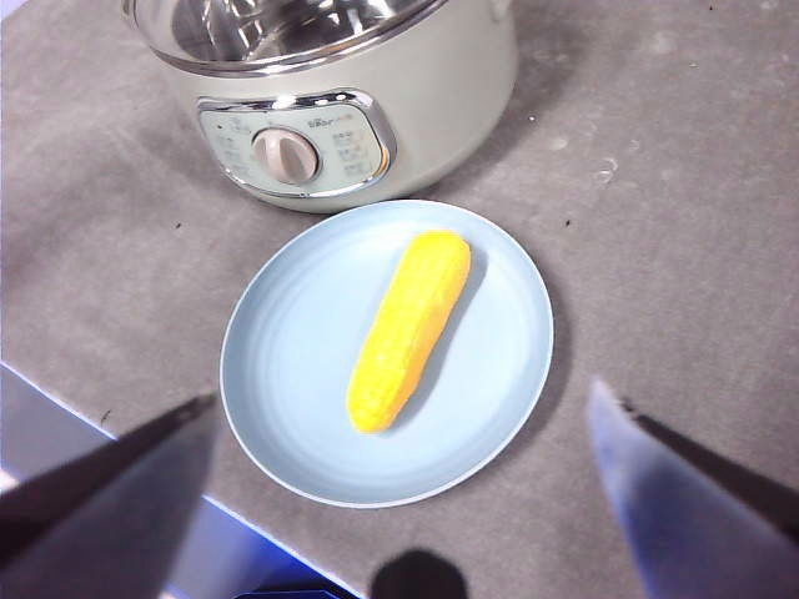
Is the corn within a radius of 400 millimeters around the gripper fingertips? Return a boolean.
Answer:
true
